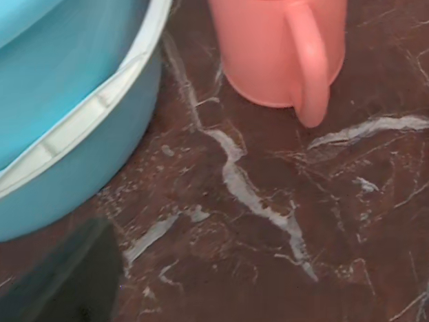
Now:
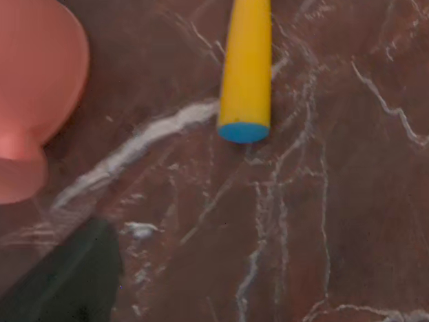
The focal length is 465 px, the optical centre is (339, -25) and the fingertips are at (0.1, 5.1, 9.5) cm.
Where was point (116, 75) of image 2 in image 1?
[359, 75]
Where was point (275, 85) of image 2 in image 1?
out of view
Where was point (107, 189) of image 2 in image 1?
[346, 149]
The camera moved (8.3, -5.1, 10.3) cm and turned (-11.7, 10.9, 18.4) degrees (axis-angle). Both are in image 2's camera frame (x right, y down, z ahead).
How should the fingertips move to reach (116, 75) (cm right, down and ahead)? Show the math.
Match in image 1: (359, 75)
Lens distortion: small
Without the rotation = (359, 75) rotated by (11.7, -10.9, -18.4) degrees = (287, -17)
Shift in x = 287 - 116 = 171 px
Pixels from centre = 287 - 339 = -52 px
Depth = (focal length × move right - pixels from centre × move ahead) / shift = (465 × 8.3 - (-52) × 10.3) / 171 = (3859.5 - (-535.6)) / 171 = 4395.1 / 171 = 25.7 cm
Right of the camera ≈ -12.3 cm
Down from the camera ≈ 5.2 cm
From the fingertips = (right, down, depth) - fingertips = (-12.3, 5.2, 25.7) - (0.1, 5.1, 9.5) = (-12.4, 0.1, 16.2) cm
Between the fingers? no
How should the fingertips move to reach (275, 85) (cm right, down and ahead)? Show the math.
Match in image 1: out of view, so can't triangulate
Estimated depth ≈ 25.7 cm
Right of the camera ≈ -3.5 cm
Down from the camera ≈ 5.6 cm
From the fingertips = (right, down, depth) - fingertips = (-3.5, 5.6, 25.7) - (0.1, 5.1, 9.5) = (-3.6, 0.5, 16.2) cm
Between the fingers? no
